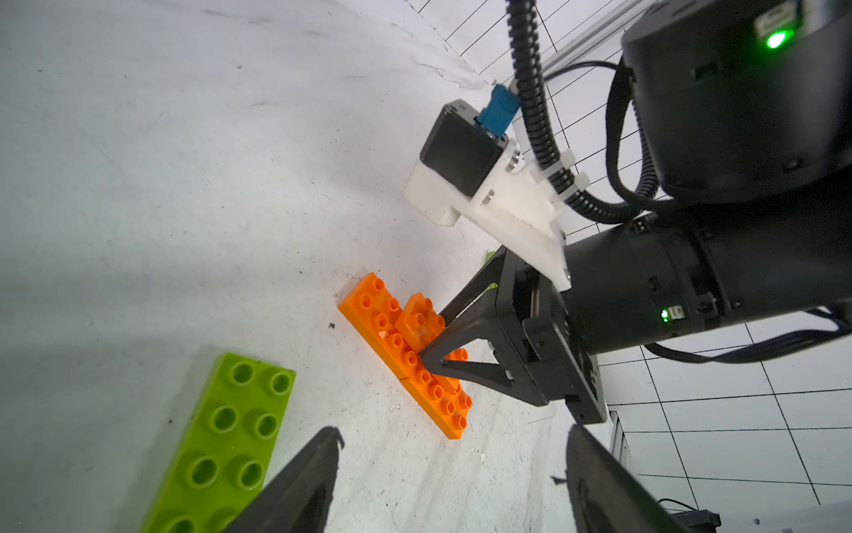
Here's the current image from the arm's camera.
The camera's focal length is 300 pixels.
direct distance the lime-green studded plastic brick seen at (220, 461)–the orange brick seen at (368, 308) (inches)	4
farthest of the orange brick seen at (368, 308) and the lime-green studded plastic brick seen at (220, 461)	orange brick
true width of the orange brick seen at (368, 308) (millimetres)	28
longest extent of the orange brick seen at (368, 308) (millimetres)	63
